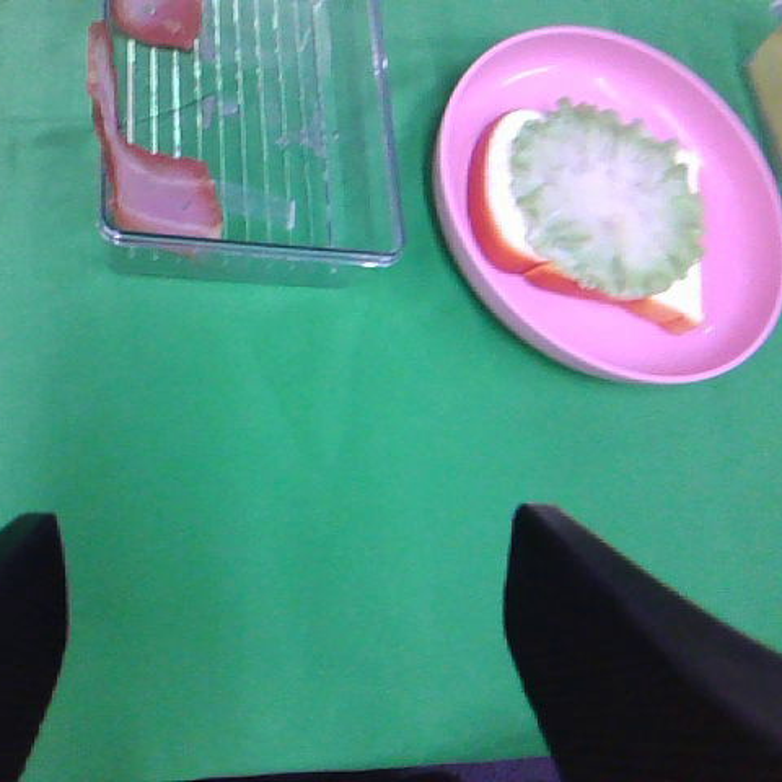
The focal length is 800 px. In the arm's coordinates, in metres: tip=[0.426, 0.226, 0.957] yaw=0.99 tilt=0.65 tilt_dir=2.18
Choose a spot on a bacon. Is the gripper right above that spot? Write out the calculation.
Bacon: at (165, 194)
Spot straight below the gripper: (118, 553)
Offset right in the image ≈ 0.013 m
Offset up in the image ≈ 0.164 m
Image right, in the arm's axes = (cos(yaw), sin(yaw)) = (cos(0.99), sin(0.99)) = (0.549, 0.836)
Image up, in the arm's axes = (-sin(yaw), cos(yaw)) = (-0.836, 0.549)
Move = offset right × image right + offset up × image up = 0.013 × (0.549, 0.836) + 0.164 × (-0.836, 0.549) = (-0.130, 0.101) m
Goal = tip + move = (0.426, 0.226) + (-0.130, 0.101) = (0.296, 0.327) m
Distance to move = √((-0.130)² + 0.101²) = 0.165 m
Lined up (within 0.02 m)? 0.165 ≥ 0.02, so no
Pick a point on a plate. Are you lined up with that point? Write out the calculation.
Plate: at (606, 69)
Spot straight below the gripper: (118, 553)
Offset right in the image ≈ 0.263 m
Offset up in the image ≈ 0.275 m
Image right, in the arm's axes = (cos(yaw), sin(yaw)) = (cos(0.99), sin(0.99)) = (0.549, 0.836)
Image up, in the arm's axes = (-sin(yaw), cos(yaw)) = (-0.836, 0.549)
Move = offset right × image right + offset up × image up = 0.263 × (0.549, 0.836) + 0.275 × (-0.836, 0.549) = (-0.086, 0.371) m
Goal = tip + move = (0.426, 0.226) + (-0.086, 0.371) = (0.340, 0.597) m
Distance to move = √((-0.086)² + 0.371²) = 0.381 m
Lined up (within 0.02 m)? 0.381 ≥ 0.02, so no
